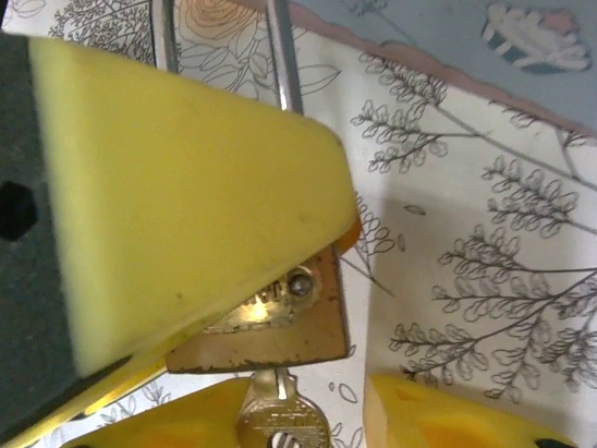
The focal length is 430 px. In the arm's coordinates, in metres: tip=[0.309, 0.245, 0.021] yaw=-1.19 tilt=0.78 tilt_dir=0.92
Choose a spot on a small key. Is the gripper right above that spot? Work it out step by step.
Small key: at (281, 428)
Spot straight below the gripper: (327, 391)
Error right in the image ≈ 0.006 m (measured in the arm's xy plane; from this camera angle, the point appears left of the landing spot)
Error up in the image ≈ -0.001 m
Image right, in the arm's axes = (cos(yaw), sin(yaw)) = (cos(-1.19), sin(-1.19)) = (0.372, -0.928)
Image up, in the arm's axes = (-sin(yaw), cos(yaw)) = (0.928, 0.372)
Move = error right · image right + error up · image up = 0.006 · (0.372, -0.928) + (-0.001) · (0.928, 0.372) = (0.001, -0.006) m
Target = tip + move = (0.309, 0.245) + (0.001, -0.006) = (0.310, 0.239) m
Distance to move = √(0.001² + (-0.006)²) = 0.006 m
Lined up (within 0.02 m)? 0.006 < 0.02, so yes
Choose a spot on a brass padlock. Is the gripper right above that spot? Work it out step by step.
Brass padlock: at (272, 327)
Spot straight below the gripper: (327, 391)
Error right in the image ≈ 0.010 m (measured in the arm's xy plane; from this camera angle, the point appears left of the landing spot)
Error up in the image ≈ 0.015 m
Image right, in the arm's axes = (cos(yaw), sin(yaw)) = (cos(-1.19), sin(-1.19)) = (0.372, -0.928)
Image up, in the arm's axes = (-sin(yaw), cos(yaw)) = (0.928, 0.372)
Move = error right · image right + error up · image up = 0.010 · (0.372, -0.928) + 0.015 · (0.928, 0.372) = (0.018, -0.004) m
Target = tip + move = (0.309, 0.245) + (0.018, -0.004) = (0.327, 0.241) m
Distance to move = √(0.018² + (-0.004)²) = 0.018 m
Lined up (within 0.02 m)? 0.018 < 0.02, so yes
